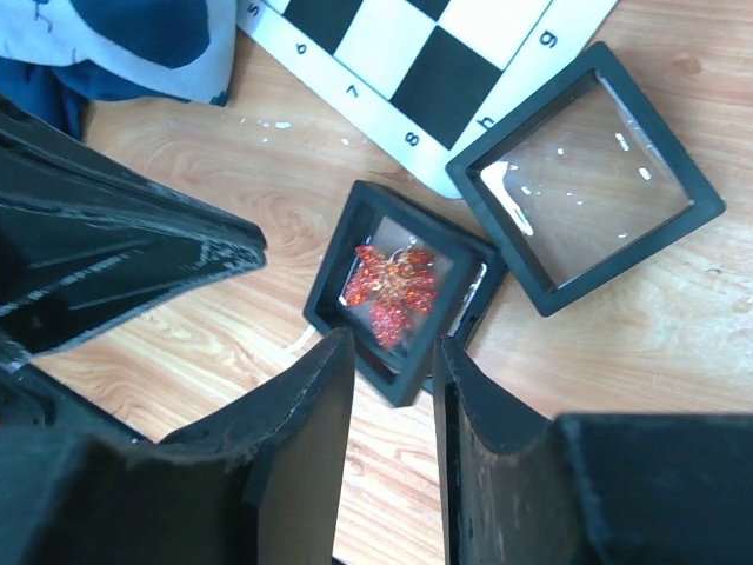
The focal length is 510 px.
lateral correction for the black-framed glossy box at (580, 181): Right.
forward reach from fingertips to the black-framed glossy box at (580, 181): 69 millimetres.
